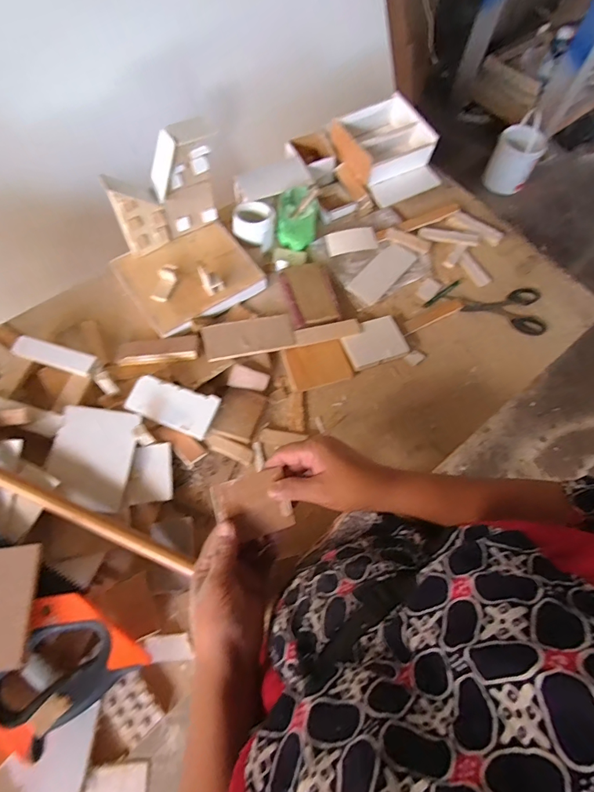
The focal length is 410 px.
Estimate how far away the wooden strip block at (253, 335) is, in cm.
55.6
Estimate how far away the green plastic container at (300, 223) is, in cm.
62.8
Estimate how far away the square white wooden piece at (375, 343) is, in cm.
57.2
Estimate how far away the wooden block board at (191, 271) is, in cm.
57.9
